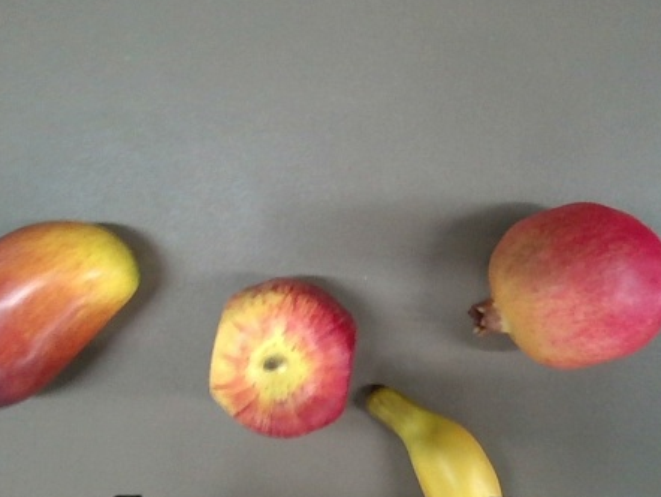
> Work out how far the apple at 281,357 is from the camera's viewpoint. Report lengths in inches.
9.7 in
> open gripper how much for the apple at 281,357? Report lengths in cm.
5.8 cm
